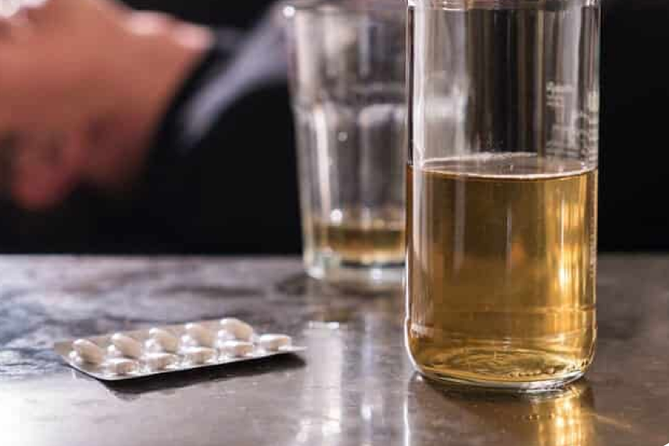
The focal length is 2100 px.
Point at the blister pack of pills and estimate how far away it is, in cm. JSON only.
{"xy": [171, 348], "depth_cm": 83.8}
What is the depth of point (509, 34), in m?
0.817
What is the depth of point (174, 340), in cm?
84.2
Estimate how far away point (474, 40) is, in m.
0.820
